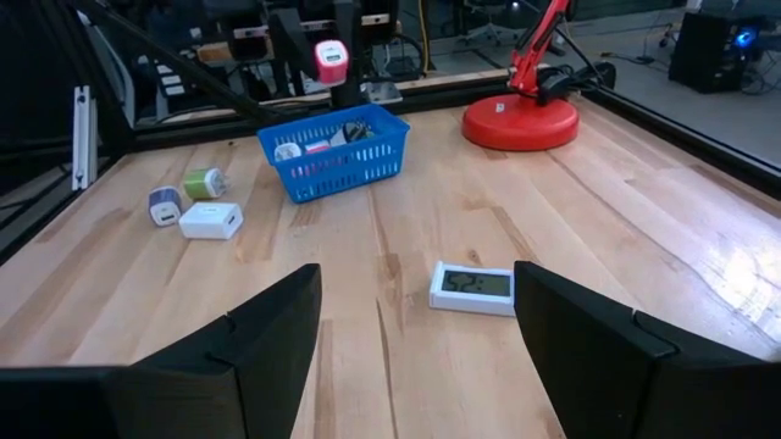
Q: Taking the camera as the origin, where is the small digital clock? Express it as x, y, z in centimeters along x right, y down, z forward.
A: (6.0, 5.2, 27.7)
